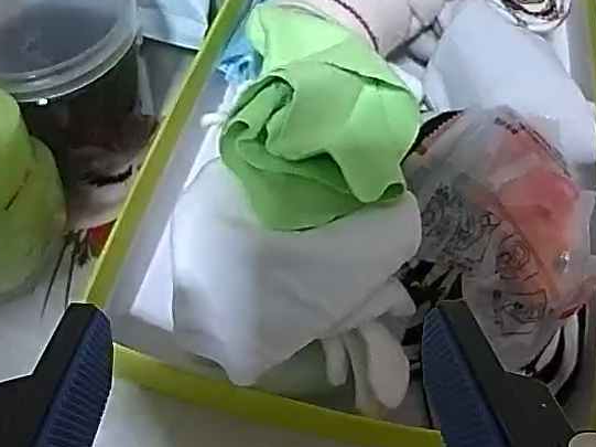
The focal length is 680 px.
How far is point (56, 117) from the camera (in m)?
0.223
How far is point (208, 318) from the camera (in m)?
0.161
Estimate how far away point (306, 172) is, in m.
0.176
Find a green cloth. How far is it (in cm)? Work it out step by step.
Position in the image: (316, 140)
Endpoints: (235, 107), (409, 149)
Apparent size = sqrt((409 - 235)^2 + (149 - 107)^2) = 179 px
Actual size ≈ 5.1 cm
Depth = focal length * actual size / apparent size = 680 * 5.1 / 179 = 19.4 cm
